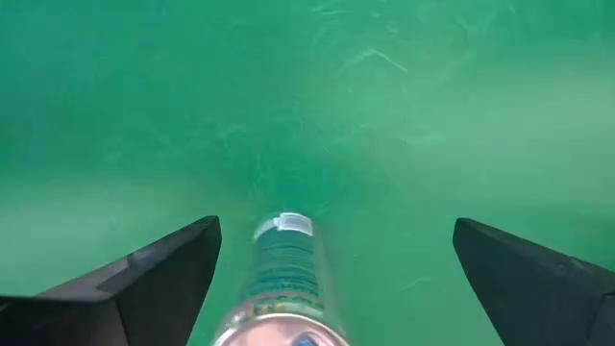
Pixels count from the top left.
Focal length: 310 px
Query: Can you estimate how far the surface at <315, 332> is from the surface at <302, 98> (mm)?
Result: About 163 millimeters apart.
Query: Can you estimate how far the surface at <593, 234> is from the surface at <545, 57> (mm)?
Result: About 149 millimeters apart.
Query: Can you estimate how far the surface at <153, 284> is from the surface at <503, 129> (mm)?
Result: About 253 millimeters apart.
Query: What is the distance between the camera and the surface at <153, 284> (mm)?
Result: That's 68 millimeters.
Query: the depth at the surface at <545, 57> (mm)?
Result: The depth is 230 millimeters.
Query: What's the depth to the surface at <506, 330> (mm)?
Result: Somewhere near 83 millimeters.
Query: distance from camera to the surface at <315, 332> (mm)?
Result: The depth is 103 millimeters.
